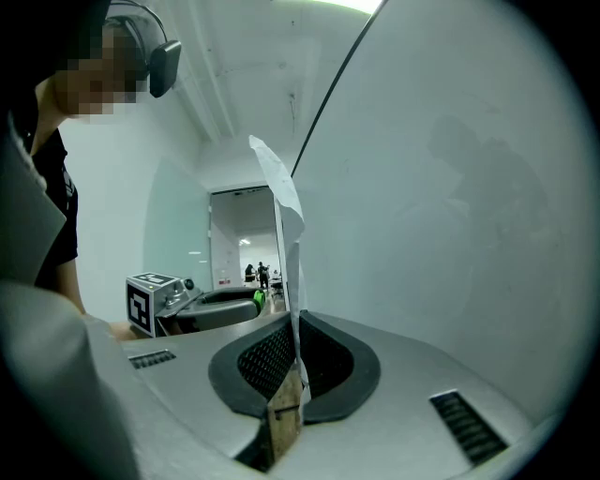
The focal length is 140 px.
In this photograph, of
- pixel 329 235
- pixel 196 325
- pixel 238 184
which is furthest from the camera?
pixel 238 184

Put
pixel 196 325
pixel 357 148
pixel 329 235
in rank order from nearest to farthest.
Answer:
pixel 196 325
pixel 357 148
pixel 329 235

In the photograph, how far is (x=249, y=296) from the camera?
0.651 ft

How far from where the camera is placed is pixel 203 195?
147.9 centimetres

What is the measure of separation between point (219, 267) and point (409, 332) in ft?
7.221

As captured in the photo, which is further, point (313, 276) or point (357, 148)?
point (313, 276)

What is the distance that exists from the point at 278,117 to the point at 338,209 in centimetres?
246.4

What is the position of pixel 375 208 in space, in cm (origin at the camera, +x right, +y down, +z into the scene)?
(12.2, -4.8, 21.1)

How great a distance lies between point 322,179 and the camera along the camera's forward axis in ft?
1.215

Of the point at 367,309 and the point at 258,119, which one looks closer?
the point at 367,309

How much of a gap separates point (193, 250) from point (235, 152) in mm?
1479

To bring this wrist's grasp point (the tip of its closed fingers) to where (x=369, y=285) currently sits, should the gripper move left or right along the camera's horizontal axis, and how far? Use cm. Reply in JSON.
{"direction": "right", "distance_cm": 13.4}

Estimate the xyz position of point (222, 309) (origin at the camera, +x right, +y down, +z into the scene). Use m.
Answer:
(-0.089, 0.083, 0.141)

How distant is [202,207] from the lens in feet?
4.770

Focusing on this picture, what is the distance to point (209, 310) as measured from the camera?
0.138 metres

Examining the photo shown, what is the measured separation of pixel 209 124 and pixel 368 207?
2435 millimetres

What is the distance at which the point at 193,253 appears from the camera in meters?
1.245

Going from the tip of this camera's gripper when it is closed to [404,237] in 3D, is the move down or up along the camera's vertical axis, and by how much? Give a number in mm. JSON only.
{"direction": "up", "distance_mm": 54}

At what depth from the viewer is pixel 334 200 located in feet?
1.075

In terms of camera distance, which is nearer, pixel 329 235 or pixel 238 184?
pixel 329 235

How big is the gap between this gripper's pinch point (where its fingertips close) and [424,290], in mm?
168

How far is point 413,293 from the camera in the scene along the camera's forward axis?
0.154 meters

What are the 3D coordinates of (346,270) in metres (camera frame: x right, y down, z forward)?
(0.104, 0.073, 0.306)

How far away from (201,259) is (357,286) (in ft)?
5.276

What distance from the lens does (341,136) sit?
26.4 centimetres

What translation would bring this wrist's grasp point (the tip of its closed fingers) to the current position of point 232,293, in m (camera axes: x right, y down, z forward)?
(-0.101, 0.035, 0.096)

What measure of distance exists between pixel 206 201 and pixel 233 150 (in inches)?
34.79
